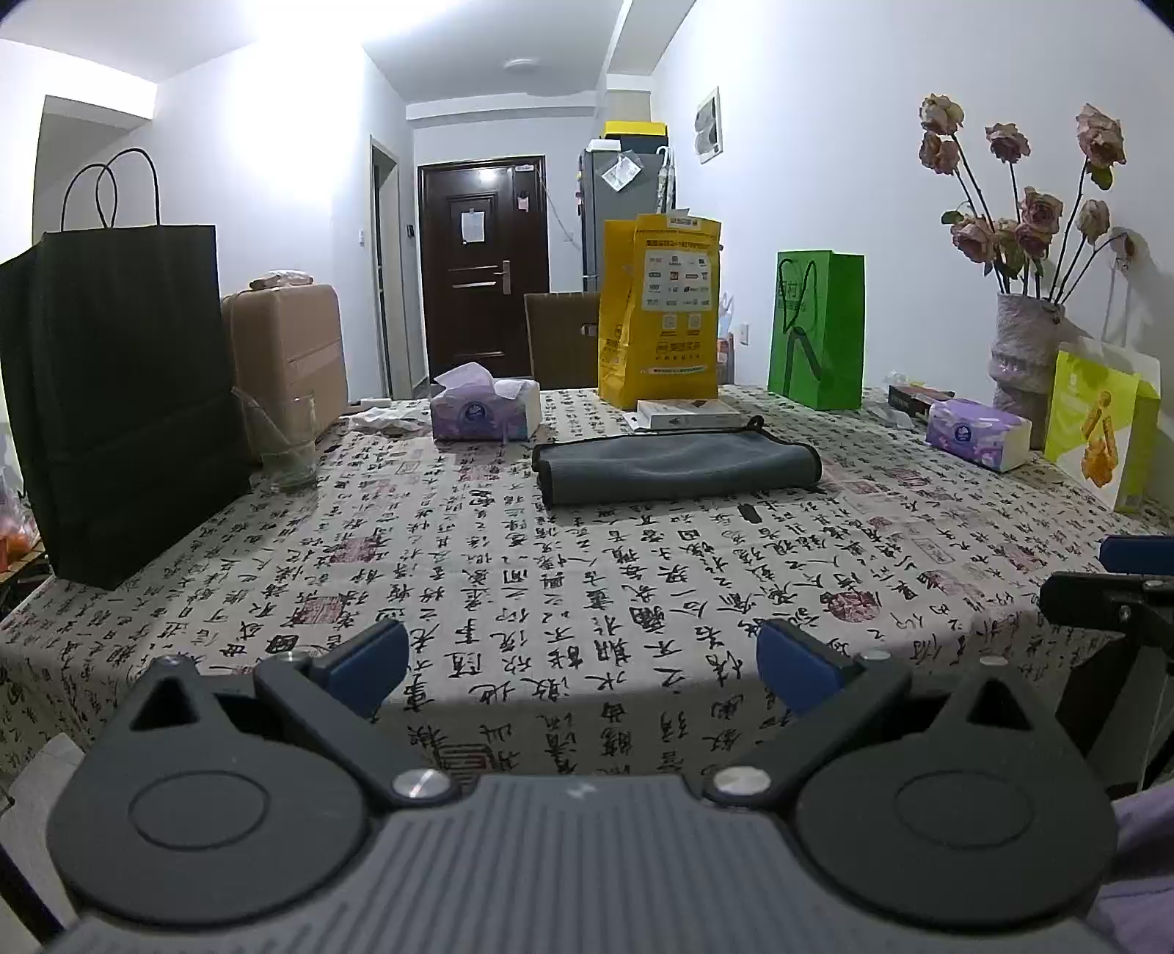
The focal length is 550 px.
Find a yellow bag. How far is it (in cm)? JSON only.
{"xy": [658, 299], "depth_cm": 78.4}
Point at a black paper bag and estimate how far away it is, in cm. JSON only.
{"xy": [128, 439], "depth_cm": 38.3}
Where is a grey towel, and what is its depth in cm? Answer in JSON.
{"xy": [670, 465], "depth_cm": 56.0}
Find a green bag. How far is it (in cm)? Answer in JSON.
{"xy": [817, 343], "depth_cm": 83.5}
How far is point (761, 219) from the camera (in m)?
1.88
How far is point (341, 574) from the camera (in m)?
0.41
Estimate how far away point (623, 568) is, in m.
0.41
